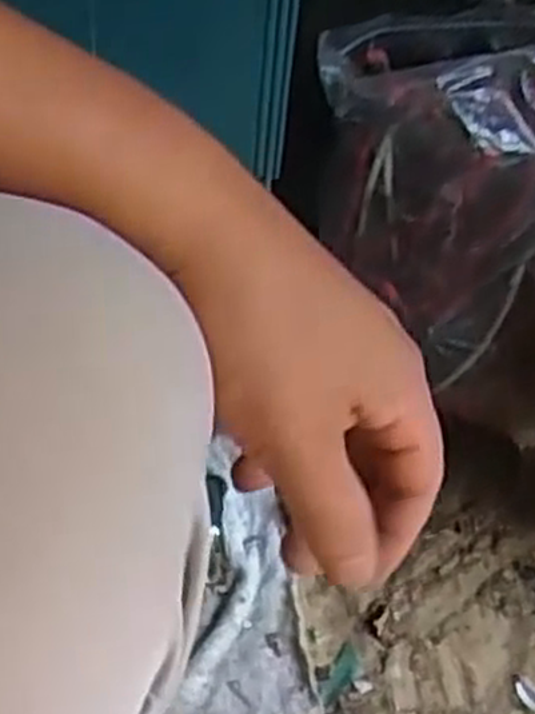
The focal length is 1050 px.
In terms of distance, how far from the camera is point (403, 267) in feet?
2.36

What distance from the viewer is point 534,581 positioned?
0.70 metres

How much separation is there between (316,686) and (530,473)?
237 millimetres

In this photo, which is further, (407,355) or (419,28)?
(419,28)

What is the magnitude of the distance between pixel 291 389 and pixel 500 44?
0.45 metres

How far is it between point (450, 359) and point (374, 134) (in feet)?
0.52

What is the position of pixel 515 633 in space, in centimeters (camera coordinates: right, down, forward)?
(16.0, 17.9, 68.2)

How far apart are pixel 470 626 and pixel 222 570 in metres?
0.17

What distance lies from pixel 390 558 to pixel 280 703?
316 mm

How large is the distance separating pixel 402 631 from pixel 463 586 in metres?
0.06

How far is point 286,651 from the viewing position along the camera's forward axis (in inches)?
25.65

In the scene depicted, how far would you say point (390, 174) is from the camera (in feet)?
2.42

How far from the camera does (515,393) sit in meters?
0.73

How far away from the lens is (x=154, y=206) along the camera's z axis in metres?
0.27

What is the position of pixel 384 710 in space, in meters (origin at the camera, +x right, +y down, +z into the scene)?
(0.072, 0.218, 0.638)

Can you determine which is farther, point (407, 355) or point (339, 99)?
point (339, 99)

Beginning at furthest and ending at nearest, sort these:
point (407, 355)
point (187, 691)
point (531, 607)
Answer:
point (531, 607) → point (187, 691) → point (407, 355)

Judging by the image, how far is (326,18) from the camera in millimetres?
703

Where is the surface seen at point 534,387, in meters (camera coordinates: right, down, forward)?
(0.183, 0.022, 0.738)

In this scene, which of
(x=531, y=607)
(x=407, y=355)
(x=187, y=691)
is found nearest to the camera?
(x=407, y=355)

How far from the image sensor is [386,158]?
725mm

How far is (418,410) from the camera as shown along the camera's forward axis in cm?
31.9

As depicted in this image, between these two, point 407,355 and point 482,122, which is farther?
point 482,122
